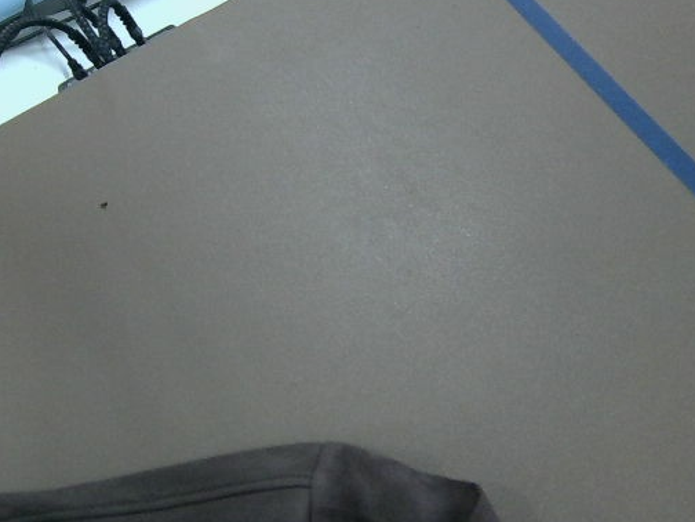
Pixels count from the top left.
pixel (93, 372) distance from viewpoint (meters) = 0.256
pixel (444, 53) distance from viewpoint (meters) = 0.298
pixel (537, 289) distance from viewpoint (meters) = 0.241
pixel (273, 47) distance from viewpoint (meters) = 0.318
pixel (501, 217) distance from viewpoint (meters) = 0.257
